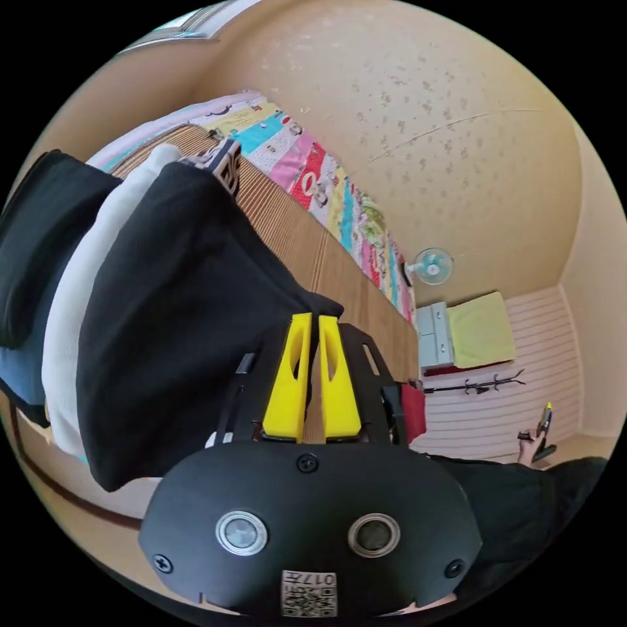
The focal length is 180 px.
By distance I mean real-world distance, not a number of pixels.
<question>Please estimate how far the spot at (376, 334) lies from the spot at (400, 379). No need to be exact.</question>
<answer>about 393 mm</answer>
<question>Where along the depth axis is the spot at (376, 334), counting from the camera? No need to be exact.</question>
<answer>about 943 mm</answer>
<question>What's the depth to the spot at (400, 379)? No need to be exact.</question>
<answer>about 1074 mm</answer>
